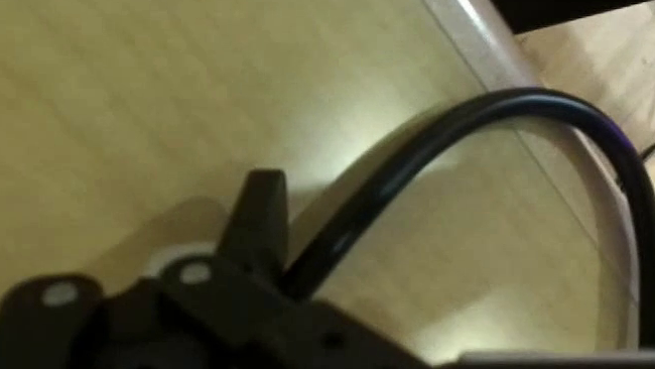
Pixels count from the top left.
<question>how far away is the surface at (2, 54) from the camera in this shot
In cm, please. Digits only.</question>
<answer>14.2</answer>
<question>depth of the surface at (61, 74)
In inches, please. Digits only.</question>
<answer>5.8</answer>
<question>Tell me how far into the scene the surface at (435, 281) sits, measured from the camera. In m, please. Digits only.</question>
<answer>0.183</answer>
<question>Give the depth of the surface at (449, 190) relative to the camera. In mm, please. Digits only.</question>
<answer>184</answer>
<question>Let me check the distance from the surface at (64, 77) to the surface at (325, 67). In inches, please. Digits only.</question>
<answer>2.2</answer>
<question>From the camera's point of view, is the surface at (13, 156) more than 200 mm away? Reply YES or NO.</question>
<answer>NO</answer>
